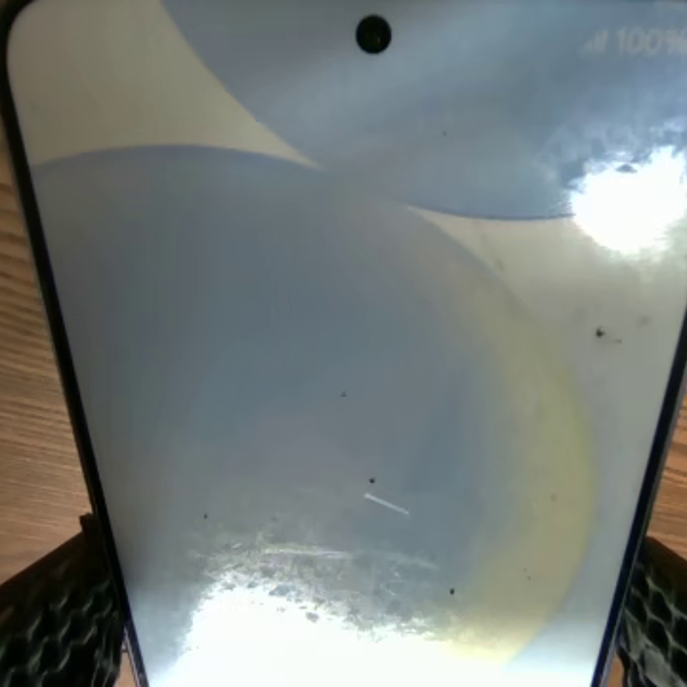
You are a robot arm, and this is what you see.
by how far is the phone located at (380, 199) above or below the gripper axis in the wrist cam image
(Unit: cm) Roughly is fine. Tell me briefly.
About 6 cm up.
